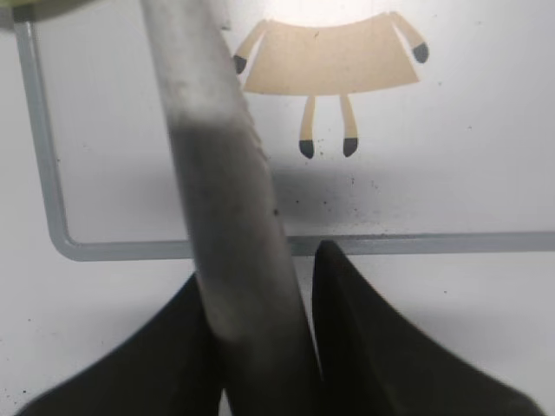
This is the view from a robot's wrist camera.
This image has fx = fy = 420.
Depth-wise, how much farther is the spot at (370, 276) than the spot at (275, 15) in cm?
2.6 cm
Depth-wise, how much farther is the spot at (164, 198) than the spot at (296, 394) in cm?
8.5 cm
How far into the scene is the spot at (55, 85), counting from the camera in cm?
15.9 cm
